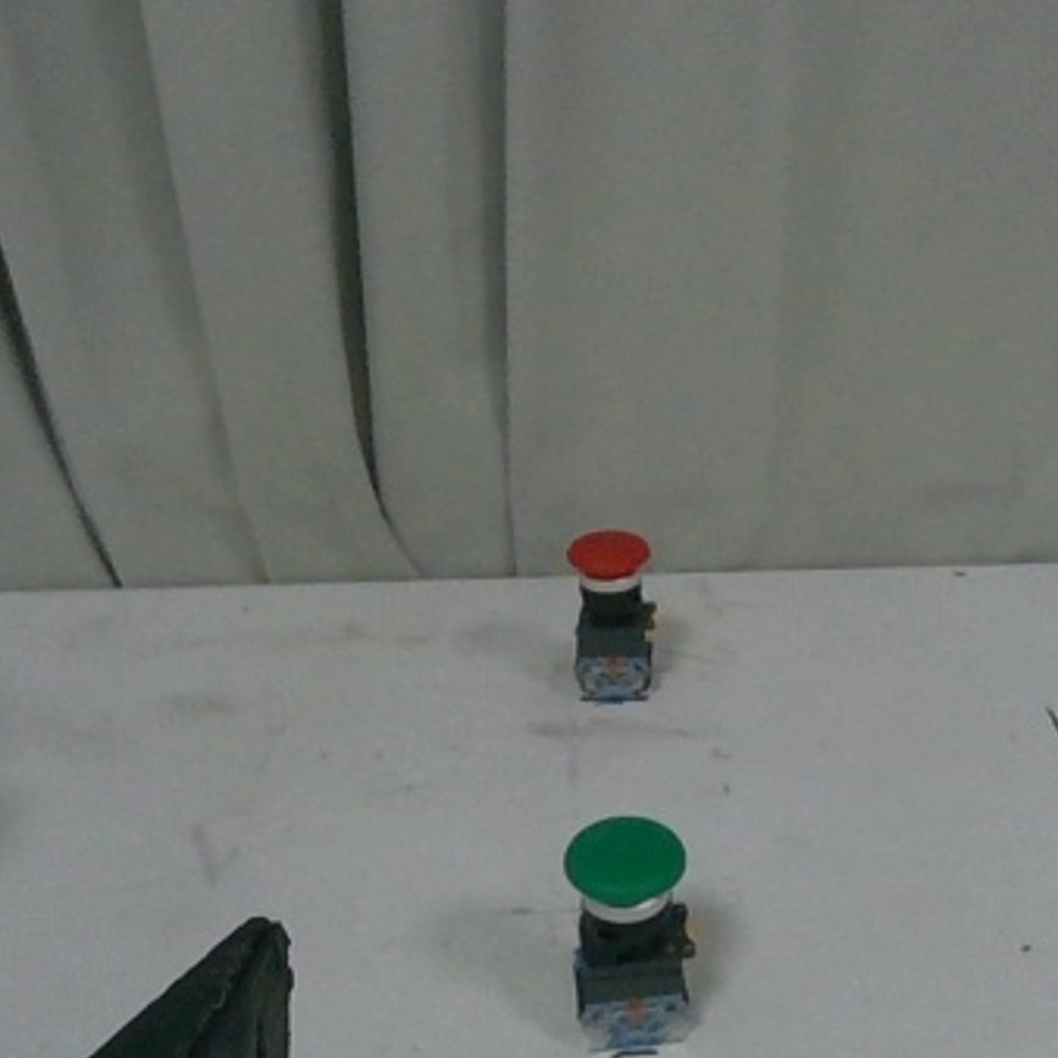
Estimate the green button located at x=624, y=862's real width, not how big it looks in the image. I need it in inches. approx. 1.5 inches
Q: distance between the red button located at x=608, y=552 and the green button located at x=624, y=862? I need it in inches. approx. 8.3 inches
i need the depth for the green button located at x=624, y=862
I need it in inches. approx. 15.5 inches
